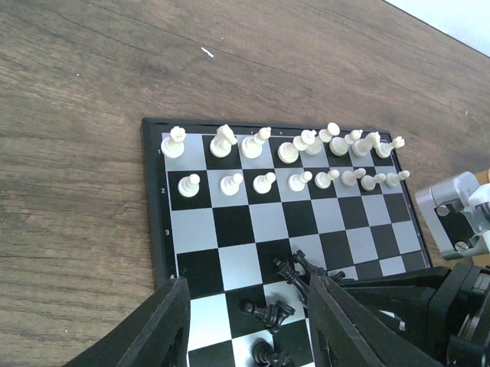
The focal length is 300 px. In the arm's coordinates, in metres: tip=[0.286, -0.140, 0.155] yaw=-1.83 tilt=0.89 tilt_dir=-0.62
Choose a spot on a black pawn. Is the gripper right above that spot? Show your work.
Black pawn: pixel (286, 271)
Going straight down, the gripper lands at: (171, 300)
Error right in the image ≈ 0.082 m
Error up in the image ≈ 0.021 m
Image right, in the arm's axes = (cos(yaw), sin(yaw)) = (cos(-1.83), sin(-1.83)) = (-0.256, -0.967)
Image up, in the arm's axes = (-sin(yaw), cos(yaw)) = (0.967, -0.256)
Move = error right * image right + error up * image up = 0.082 * (-0.256, -0.967) + 0.021 * (0.967, -0.256) = (-0.001, -0.085) m
Goal = tip + move = (0.286, -0.140) + (-0.001, -0.085) = (0.285, -0.225) m
Length of the move = sqrt((-0.001)^2 + (-0.085)^2) = 0.085 m
Lined up (within 0.02 m)? 0.085 >= 0.02, so no
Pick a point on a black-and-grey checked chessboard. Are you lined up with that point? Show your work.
Black-and-grey checked chessboard: pixel (217, 240)
Going straight down, the gripper lands at: (171, 300)
Error right in the image ≈ 0.028 m
Error up in the image ≈ 0.043 m
Image right, in the arm's axes = (cos(yaw), sin(yaw)) = (cos(-1.83), sin(-1.83)) = (-0.256, -0.967)
Image up, in the arm's axes = (-sin(yaw), cos(yaw)) = (0.967, -0.256)
Move = error right * image right + error up * image up = 0.028 * (-0.256, -0.967) + 0.043 * (0.967, -0.256) = (0.034, -0.038) m
Goal = tip + move = (0.286, -0.140) + (0.034, -0.038) = (0.320, -0.178) m
Length of the move = sqrt(0.034^2 + (-0.038)^2) = 0.051 m
Lined up (within 0.02 m)? 0.051 >= 0.02, so no
